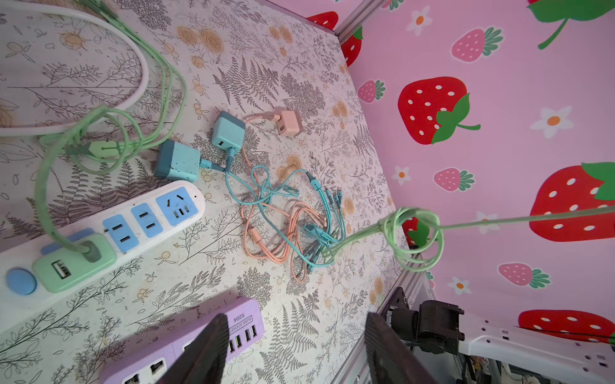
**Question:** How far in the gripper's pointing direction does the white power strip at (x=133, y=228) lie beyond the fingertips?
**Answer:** roughly 119 mm

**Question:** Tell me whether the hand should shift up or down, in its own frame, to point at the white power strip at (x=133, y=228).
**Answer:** down

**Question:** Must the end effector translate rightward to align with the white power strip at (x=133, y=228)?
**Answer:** no

